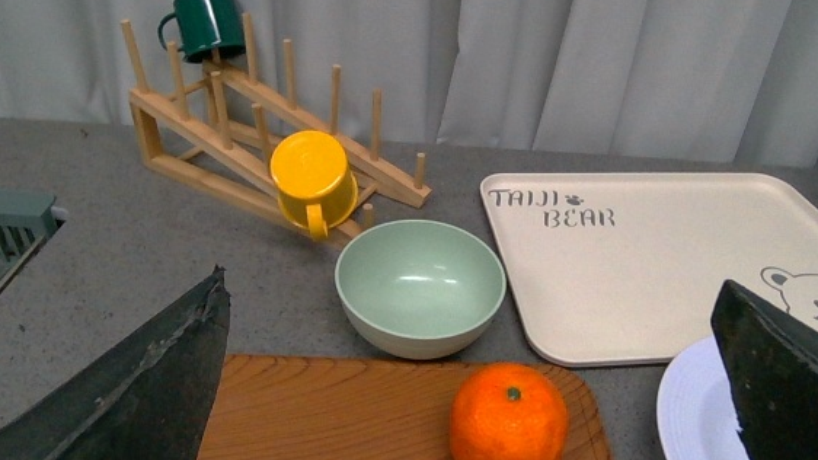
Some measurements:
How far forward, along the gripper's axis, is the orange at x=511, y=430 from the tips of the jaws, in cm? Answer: Approximately 13.7 centimetres.
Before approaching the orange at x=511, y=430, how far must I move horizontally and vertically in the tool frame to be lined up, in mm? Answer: Right 46 millimetres, then down 215 millimetres.
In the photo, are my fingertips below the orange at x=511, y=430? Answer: No.
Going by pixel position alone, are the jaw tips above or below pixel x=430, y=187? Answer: Below.
